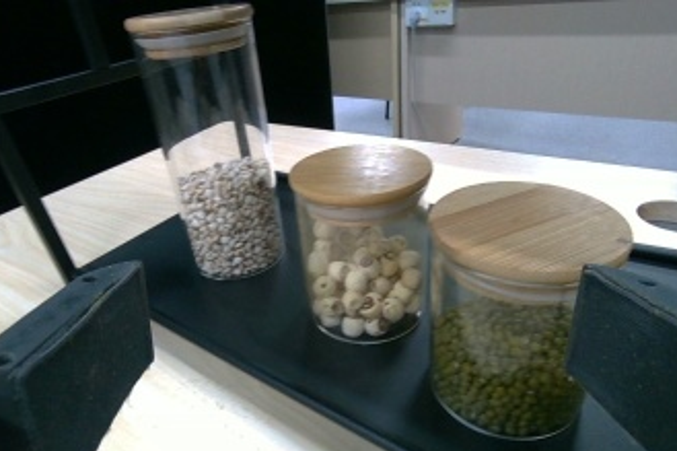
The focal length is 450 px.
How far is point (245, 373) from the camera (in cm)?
25.8
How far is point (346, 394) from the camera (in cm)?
23.2
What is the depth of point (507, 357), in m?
0.175
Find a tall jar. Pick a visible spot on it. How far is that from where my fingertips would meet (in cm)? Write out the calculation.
Where the fingertips would meet: at (349, 274), depth ≈ 11.2 cm
Tall jar: at (219, 145), depth ≈ 28.9 cm
Ahead = object depth - fingertip depth = 28.9 - 11.2 = 17.7 cm
Right of the fingertips ≈ -7.0 cm
Down from the fingertips ≈ -7.3 cm
Total distance = √(ahead² + right² + down²) = √(17.7² + (-7.0)² + (-7.3)²) = 20.4 cm
